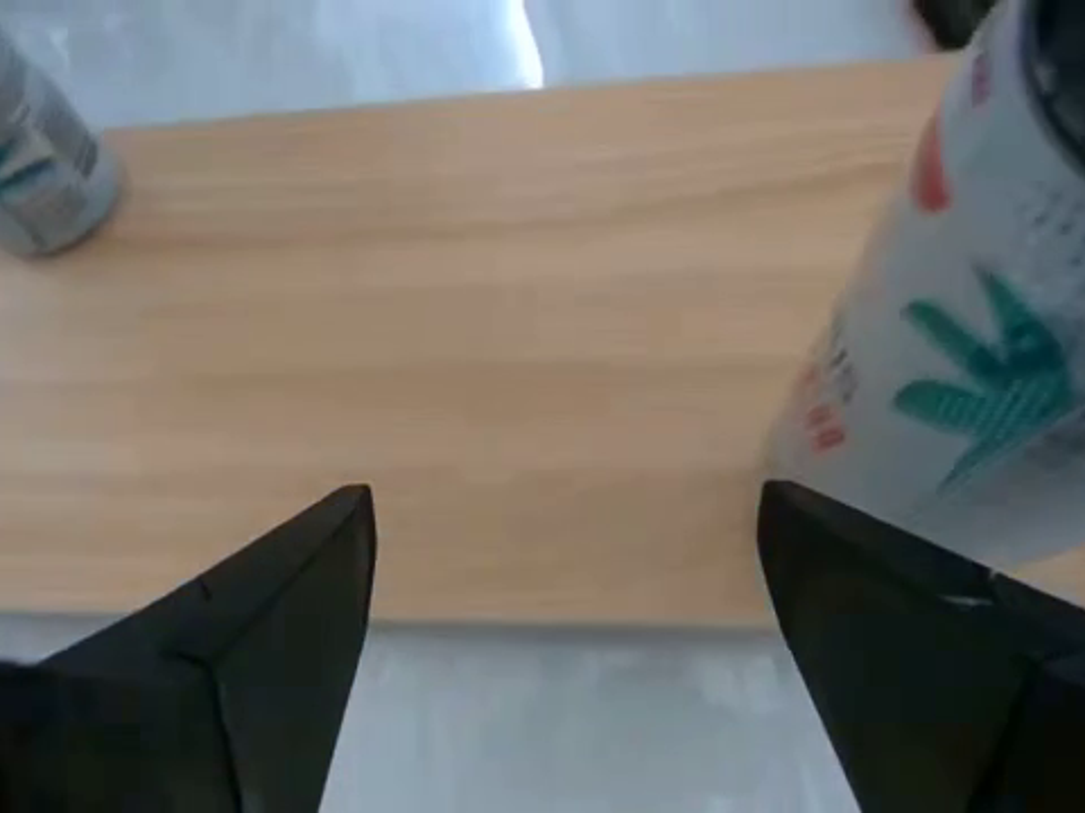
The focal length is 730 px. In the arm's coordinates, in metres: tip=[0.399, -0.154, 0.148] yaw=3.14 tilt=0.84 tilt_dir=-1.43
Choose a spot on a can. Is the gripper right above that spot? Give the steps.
Can: pixel (1022, 319)
Going straight down, the gripper lands at: (601, 666)
Error right in the picture ≈ 0.057 m
Error up in the picture ≈ 0.016 m
Picture right, in the arm's axes = (cos(yaw), sin(yaw)) = (cos(3.14), sin(3.14)) = (-1.000, 0.002)
Picture up, in the arm's axes = (-sin(yaw), cos(yaw)) = (-0.002, -1.000)
Move = error right * picture right + error up * picture up = 0.057 * (-1.000, 0.002) + 0.016 * (-0.002, -1.000) = (-0.057, -0.016) m
Target = tip + move = (0.399, -0.154) + (-0.057, -0.016) = (0.342, -0.170) m
Length of the move = sqrt((-0.057)^2 + (-0.016)^2) = 0.059 m
Lined up (within 0.02 m)? 0.059 >= 0.02, so no
